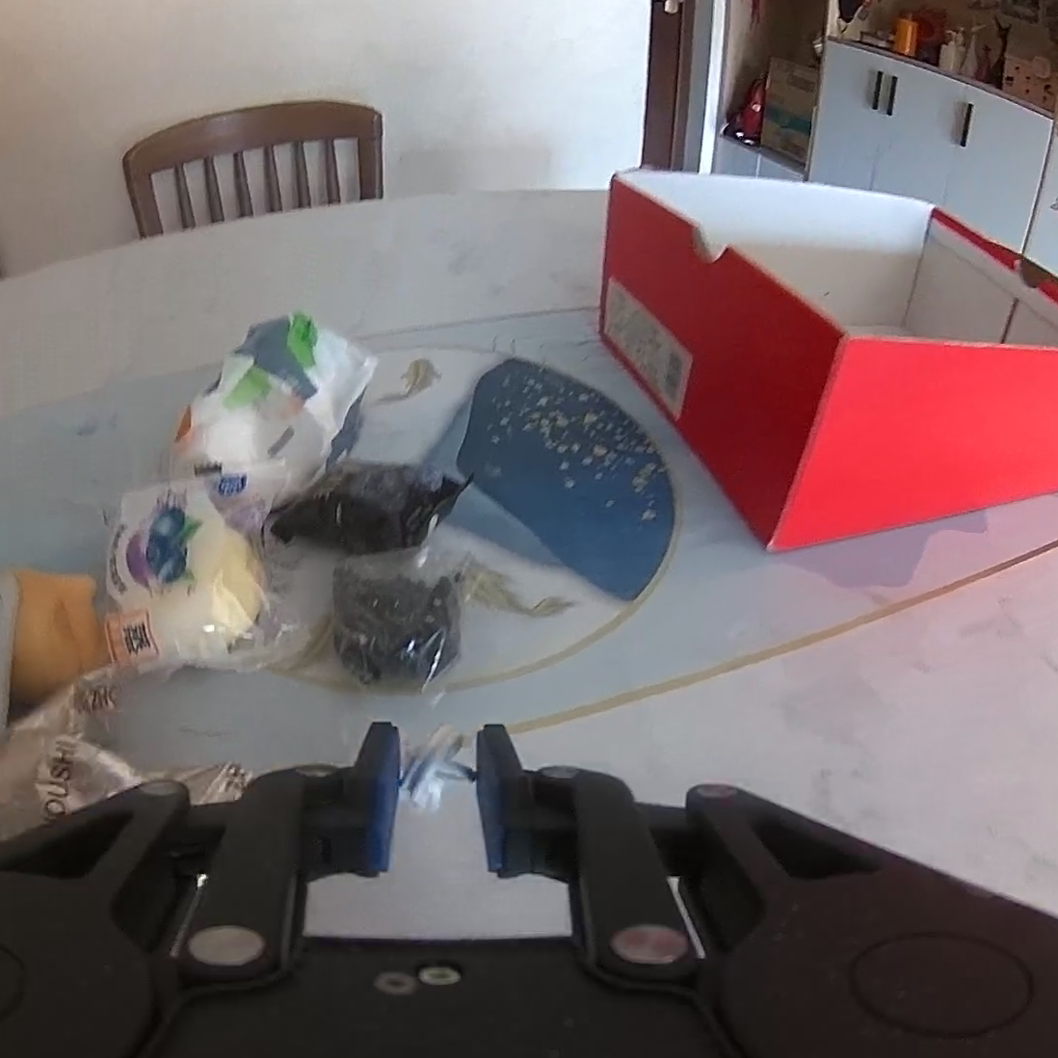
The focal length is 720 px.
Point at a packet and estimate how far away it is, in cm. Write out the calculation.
Location: (362, 507)
Endpoints: (293, 502), (446, 516)
Size in the image = sqrt((446 - 293)^2 + (516 - 502)^2) = 154 px
Physical size: about 6.4 cm
Distance from the camera = focal length * physical size / size in the image = 720 * 6.4 / 154 = 29.9 cm
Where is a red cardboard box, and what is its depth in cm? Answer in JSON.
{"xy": [860, 363], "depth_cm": 22.4}
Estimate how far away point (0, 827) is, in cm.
16.8
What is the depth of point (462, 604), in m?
0.280
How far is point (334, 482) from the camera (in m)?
0.289
